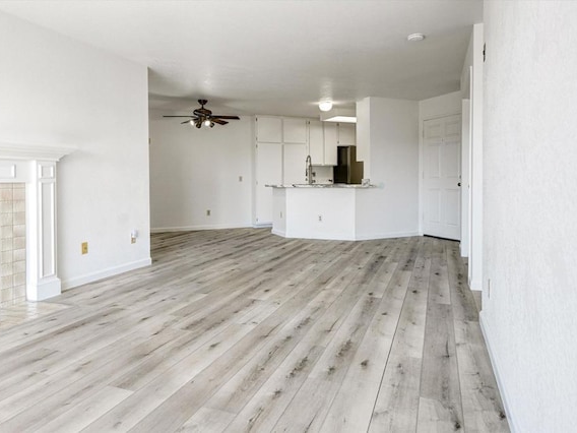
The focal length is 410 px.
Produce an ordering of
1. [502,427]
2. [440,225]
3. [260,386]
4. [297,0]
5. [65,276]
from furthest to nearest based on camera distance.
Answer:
1. [440,225]
2. [65,276]
3. [297,0]
4. [260,386]
5. [502,427]

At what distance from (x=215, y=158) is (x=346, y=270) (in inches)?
196

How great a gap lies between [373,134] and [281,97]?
1617 millimetres

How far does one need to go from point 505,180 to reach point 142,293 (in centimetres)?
300

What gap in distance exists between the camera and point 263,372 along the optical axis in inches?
80.7

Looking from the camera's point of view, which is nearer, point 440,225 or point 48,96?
point 48,96

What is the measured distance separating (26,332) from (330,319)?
6.59ft

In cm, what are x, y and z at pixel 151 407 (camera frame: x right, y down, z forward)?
(-58, 81, 174)

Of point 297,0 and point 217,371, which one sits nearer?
point 217,371

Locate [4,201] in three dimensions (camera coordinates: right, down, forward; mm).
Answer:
(-2268, -117, 3295)

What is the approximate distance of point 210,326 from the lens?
274cm

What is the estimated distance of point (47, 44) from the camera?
358 cm

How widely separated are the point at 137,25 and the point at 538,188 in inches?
138

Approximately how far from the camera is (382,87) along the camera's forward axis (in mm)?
5983

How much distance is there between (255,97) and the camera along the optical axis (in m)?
6.66

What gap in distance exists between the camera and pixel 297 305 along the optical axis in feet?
10.4

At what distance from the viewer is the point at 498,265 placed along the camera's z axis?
196cm

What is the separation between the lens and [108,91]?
166 inches

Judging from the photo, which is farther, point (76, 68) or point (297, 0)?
point (76, 68)

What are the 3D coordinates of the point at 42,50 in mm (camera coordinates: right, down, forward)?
(-2111, -1424, 3531)

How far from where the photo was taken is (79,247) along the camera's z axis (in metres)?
3.98

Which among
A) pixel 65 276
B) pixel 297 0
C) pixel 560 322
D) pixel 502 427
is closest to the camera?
pixel 560 322

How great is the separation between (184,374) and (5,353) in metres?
1.14
